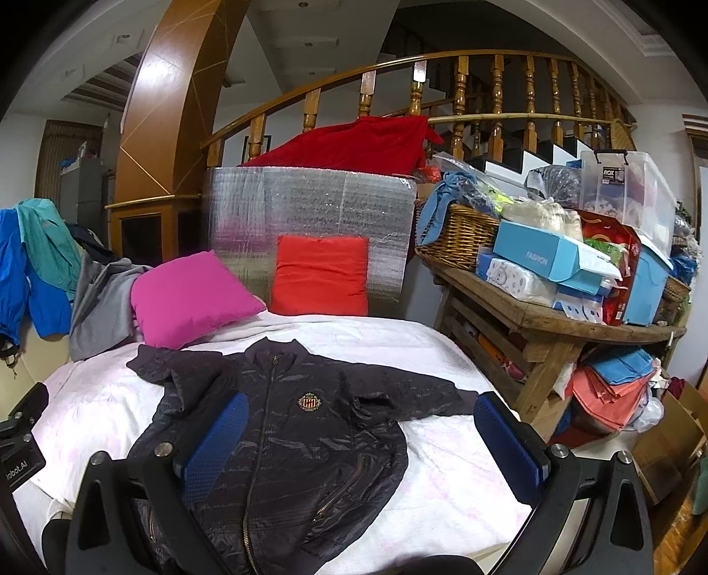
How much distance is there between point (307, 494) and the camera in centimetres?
27.8

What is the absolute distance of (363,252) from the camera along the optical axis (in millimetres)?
1180

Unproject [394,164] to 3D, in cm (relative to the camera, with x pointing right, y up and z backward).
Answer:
(16.2, 65.3, -107.7)

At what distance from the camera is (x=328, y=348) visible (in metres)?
0.77

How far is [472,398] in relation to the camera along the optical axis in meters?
0.57

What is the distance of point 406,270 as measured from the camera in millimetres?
1284

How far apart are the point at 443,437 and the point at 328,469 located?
0.27m

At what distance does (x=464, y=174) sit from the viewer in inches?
30.18

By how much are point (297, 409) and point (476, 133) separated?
306.6 centimetres

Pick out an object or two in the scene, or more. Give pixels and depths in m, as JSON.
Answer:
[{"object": "silver foil panel", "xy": [309, 212], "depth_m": 1.150}, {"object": "cluttered wooden table", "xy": [562, 318], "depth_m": 0.530}]

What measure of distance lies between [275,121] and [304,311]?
4.19 metres

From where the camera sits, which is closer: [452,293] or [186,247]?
[186,247]

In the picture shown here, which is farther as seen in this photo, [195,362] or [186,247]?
[186,247]

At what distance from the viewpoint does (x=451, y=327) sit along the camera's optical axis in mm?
1325

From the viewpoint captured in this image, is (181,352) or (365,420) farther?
(181,352)

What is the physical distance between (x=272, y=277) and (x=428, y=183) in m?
0.81

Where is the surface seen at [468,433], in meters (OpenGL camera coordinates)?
(0.231, -0.257, -0.497)

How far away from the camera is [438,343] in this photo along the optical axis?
87.4 centimetres
